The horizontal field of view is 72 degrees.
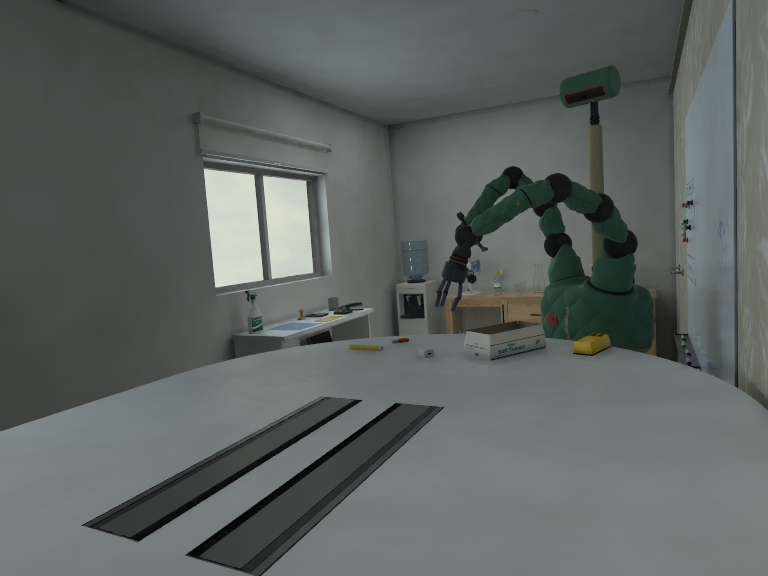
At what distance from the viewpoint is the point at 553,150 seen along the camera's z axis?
459.0 centimetres

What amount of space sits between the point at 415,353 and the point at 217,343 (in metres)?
1.828

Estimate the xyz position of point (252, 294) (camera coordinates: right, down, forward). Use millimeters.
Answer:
(-804, 40, 3209)

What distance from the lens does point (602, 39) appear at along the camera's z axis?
10.630 feet

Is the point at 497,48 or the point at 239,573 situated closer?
the point at 239,573

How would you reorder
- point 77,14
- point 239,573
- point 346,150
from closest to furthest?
1. point 239,573
2. point 77,14
3. point 346,150

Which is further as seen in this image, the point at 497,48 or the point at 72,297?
the point at 497,48

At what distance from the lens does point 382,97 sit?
422.0 centimetres

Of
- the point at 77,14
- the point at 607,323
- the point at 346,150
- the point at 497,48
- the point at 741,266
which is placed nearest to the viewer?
the point at 741,266

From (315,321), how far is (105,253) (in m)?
1.419

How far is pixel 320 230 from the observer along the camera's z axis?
4275 mm

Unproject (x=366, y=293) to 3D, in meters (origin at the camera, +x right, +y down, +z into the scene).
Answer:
(-0.159, 0.050, 4.784)

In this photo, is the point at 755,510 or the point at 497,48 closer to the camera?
the point at 755,510

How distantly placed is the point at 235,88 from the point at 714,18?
2.593 metres

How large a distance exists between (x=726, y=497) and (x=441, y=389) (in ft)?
2.118

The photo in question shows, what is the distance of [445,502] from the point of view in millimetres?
719

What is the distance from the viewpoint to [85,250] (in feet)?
7.865

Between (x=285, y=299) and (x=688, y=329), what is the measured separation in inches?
99.80

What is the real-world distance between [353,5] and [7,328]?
2.093 metres

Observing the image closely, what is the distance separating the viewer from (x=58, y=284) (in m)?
2.284

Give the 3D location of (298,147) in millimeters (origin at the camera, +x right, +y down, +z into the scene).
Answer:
(-628, -1032, 3855)

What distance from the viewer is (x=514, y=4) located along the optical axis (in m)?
2.653

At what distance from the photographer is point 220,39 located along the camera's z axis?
2.842 meters
